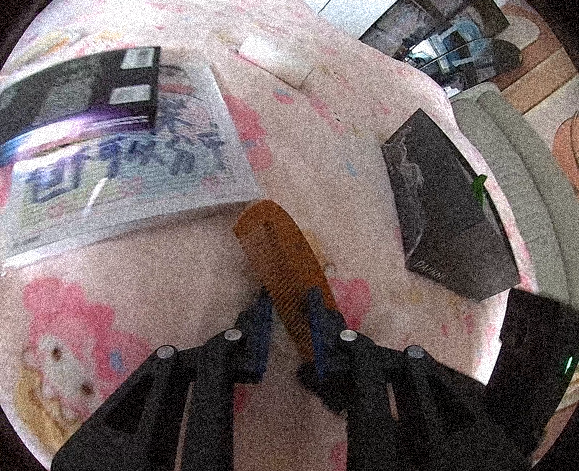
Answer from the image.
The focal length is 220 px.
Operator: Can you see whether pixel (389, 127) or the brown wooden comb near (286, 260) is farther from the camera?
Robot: pixel (389, 127)
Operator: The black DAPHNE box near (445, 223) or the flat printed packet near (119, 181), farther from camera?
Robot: black DAPHNE box
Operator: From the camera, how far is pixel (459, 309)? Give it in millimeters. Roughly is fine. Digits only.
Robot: 274
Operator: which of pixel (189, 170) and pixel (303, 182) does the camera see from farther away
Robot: pixel (303, 182)
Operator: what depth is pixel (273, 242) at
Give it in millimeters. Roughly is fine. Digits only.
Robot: 114
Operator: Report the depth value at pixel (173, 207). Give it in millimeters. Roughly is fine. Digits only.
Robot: 106
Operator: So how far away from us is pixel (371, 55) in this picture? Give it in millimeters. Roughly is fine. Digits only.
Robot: 760
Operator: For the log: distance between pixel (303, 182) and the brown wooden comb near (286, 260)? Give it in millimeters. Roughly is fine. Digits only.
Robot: 82
